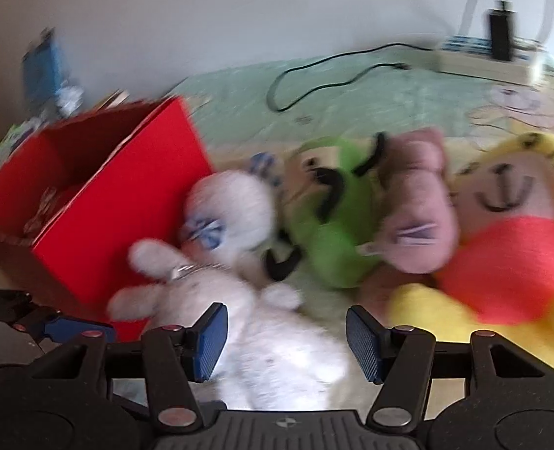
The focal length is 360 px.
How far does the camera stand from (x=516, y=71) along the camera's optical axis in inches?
15.87

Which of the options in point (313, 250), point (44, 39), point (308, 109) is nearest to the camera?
point (313, 250)

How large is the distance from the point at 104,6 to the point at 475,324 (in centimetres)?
104.2

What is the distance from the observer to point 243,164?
1.514ft

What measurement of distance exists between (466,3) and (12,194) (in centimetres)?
78.6

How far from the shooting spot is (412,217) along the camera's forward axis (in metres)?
0.199

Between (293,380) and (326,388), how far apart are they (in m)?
0.025

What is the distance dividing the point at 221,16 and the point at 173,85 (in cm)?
26.0

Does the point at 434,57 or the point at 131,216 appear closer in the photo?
the point at 131,216

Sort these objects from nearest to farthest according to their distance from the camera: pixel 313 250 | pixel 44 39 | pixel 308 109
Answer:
pixel 313 250 → pixel 308 109 → pixel 44 39

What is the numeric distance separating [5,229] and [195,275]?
0.388 metres

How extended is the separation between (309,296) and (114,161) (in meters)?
0.192

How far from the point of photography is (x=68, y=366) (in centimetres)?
7.4

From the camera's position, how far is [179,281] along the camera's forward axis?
0.235 metres

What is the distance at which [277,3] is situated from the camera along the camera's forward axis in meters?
0.638

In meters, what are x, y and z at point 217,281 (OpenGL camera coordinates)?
(-0.038, -0.036, -0.232)

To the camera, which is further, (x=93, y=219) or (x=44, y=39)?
(x=44, y=39)

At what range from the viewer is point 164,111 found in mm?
320

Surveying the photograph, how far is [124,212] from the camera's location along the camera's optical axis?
0.964 ft

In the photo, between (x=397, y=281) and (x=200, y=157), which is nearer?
(x=397, y=281)

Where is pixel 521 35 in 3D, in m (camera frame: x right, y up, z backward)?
(0.423, 0.331, -0.471)

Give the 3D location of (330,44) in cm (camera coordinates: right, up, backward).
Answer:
(10.4, 35.7, -66.2)

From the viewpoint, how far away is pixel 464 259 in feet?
0.634
